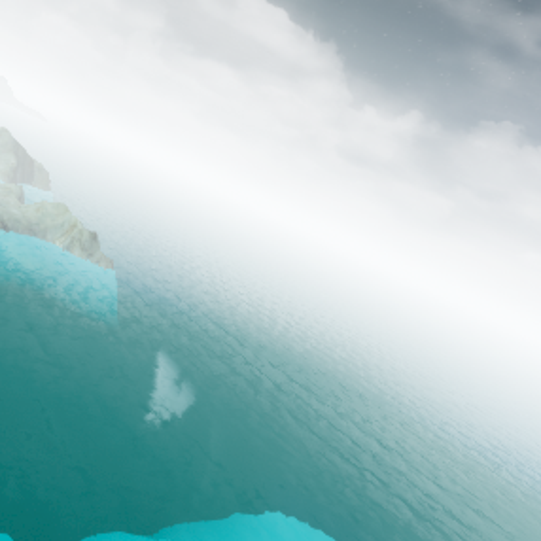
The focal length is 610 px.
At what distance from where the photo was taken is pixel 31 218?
59.7m

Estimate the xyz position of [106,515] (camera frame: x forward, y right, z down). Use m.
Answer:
(41.03, -10.93, 15.39)

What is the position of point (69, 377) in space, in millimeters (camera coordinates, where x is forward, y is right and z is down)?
(54088, -18277, 9297)

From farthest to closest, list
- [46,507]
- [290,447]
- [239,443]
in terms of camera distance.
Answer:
[290,447] → [239,443] → [46,507]

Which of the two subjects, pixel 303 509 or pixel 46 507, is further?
pixel 303 509

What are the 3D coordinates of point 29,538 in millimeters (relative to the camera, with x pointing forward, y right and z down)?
(34991, -13744, 14656)

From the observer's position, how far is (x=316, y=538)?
31.7 metres

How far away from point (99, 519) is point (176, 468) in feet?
38.4

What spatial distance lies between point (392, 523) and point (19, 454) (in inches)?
1528

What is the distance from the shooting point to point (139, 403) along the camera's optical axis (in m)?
56.8

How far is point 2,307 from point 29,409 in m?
11.8

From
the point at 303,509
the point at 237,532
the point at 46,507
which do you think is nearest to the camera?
the point at 237,532

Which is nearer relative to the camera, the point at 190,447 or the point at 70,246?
the point at 190,447

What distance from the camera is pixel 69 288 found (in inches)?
2328

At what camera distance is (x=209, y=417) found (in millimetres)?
67019

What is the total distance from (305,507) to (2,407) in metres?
28.9

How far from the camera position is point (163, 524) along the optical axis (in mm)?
43756

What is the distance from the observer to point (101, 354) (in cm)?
5755

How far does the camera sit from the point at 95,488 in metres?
43.0

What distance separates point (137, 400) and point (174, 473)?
28.8 feet

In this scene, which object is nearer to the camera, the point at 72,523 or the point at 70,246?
the point at 72,523

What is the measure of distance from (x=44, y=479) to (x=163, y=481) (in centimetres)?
1083

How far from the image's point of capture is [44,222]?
60.3m
